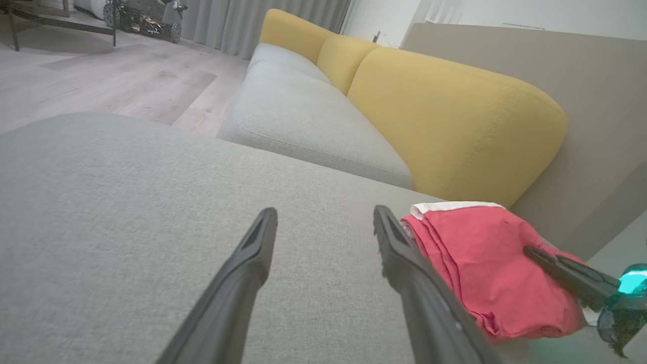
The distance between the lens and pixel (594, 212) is 24.6 inches.
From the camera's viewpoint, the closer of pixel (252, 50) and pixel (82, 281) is pixel (82, 281).
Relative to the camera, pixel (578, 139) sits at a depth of 26.9 inches.
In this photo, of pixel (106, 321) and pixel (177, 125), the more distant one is pixel (177, 125).
